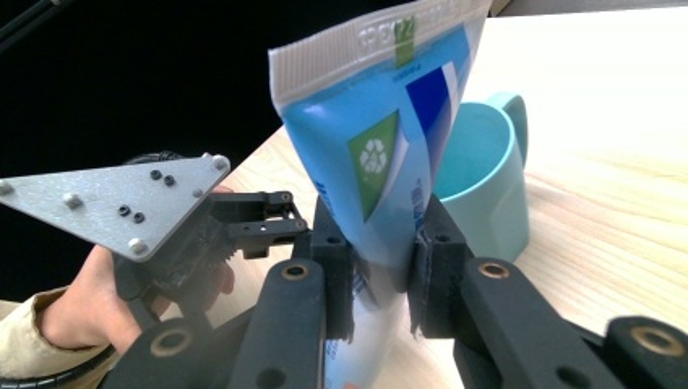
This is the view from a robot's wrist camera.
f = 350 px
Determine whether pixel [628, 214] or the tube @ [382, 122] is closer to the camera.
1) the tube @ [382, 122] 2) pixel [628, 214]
1
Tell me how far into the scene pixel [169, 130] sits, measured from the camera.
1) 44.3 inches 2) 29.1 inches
1
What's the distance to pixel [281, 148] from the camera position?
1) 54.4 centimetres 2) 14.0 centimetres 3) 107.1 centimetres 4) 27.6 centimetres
1
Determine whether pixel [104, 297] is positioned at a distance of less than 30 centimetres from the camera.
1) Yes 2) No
1
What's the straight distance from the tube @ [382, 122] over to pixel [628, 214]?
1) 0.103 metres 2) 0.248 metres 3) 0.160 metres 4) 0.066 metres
2
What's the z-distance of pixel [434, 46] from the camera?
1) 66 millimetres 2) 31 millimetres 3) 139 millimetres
1
